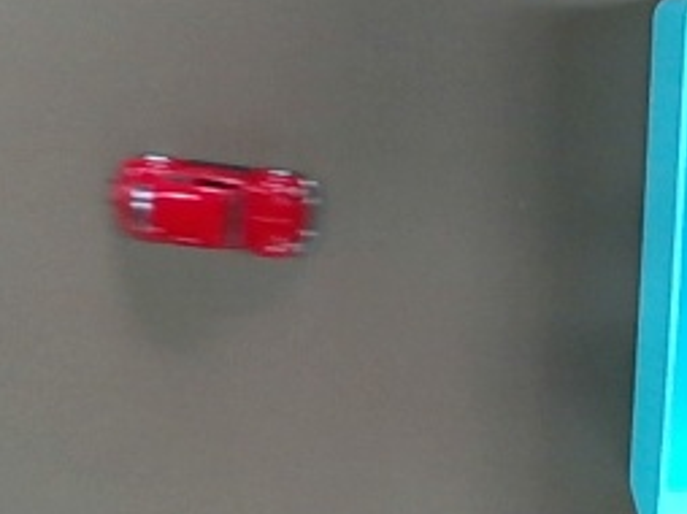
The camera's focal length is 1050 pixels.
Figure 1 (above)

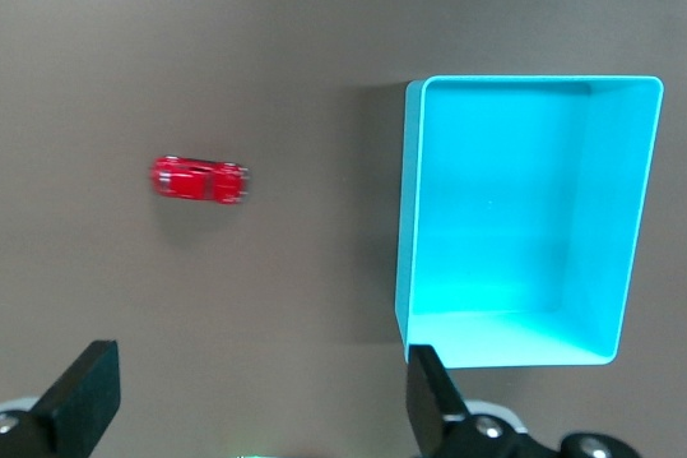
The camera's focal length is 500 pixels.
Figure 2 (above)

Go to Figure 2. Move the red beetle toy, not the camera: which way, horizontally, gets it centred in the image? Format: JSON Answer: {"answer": "right"}
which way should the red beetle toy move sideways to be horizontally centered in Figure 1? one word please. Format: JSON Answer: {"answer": "right"}
